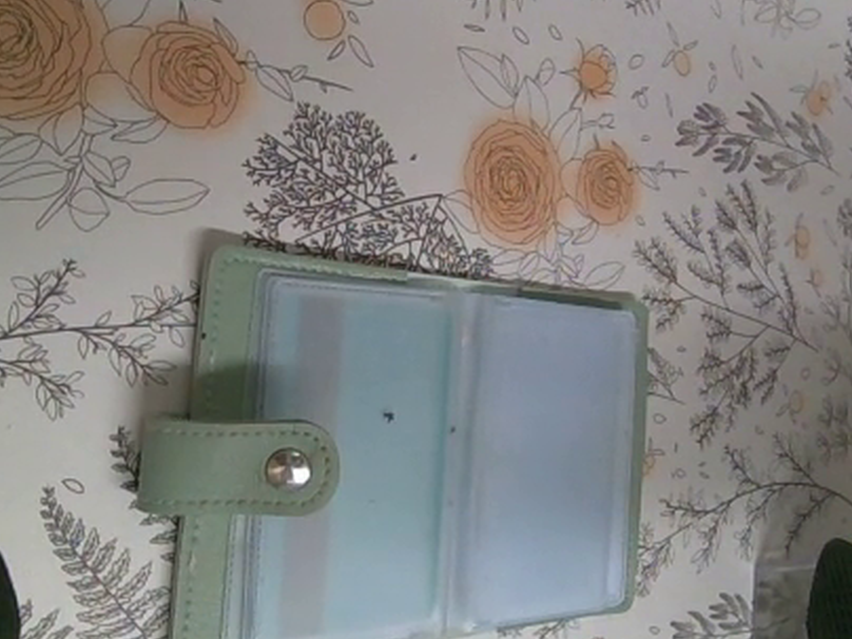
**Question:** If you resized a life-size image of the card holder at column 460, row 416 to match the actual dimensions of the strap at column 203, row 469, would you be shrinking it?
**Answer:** Yes.

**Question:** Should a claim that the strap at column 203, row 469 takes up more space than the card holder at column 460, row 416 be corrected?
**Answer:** Yes.

